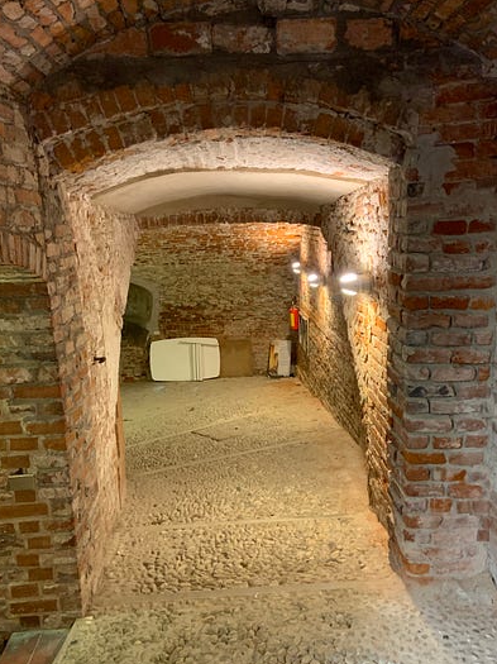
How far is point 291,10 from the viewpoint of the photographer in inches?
100

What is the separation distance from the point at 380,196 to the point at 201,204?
253 centimetres

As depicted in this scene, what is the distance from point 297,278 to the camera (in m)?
8.88

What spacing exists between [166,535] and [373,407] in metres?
1.85

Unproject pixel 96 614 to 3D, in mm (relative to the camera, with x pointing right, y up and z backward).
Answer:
(-905, -1683, -3188)

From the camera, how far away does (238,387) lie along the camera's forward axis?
8.54 meters

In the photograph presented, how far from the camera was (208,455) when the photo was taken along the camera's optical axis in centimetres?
561

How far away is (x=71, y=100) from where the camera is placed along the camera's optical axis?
260 cm

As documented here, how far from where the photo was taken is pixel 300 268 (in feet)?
27.2

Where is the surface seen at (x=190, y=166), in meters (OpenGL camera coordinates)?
(-0.42, 1.20, -3.86)

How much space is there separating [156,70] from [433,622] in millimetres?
3220

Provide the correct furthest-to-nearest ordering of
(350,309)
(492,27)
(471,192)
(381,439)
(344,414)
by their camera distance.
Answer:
(344,414) → (350,309) → (381,439) → (471,192) → (492,27)

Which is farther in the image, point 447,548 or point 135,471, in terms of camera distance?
point 135,471

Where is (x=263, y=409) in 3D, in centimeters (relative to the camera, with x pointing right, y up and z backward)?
(21, -105, -725)

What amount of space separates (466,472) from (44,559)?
2.45 m

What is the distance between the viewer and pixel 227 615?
10.2 feet

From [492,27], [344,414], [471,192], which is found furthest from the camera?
[344,414]

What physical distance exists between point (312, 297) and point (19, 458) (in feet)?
16.9

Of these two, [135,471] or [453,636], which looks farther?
[135,471]

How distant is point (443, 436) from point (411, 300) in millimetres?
780

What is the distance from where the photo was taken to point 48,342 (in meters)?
2.86

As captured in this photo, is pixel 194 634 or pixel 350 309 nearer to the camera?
pixel 194 634

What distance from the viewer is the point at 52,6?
206cm
